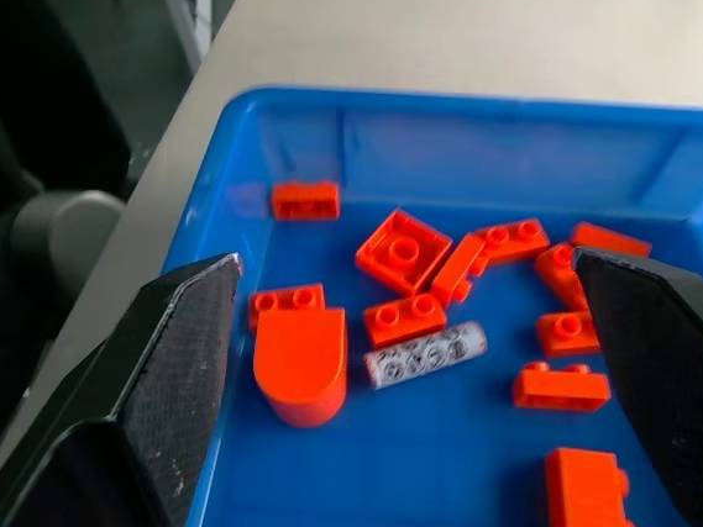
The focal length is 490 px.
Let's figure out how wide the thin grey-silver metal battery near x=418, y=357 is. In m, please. 0.013 metres.
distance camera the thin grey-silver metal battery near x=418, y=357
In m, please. 0.181 metres.
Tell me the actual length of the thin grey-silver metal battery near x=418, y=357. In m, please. 0.046 metres.
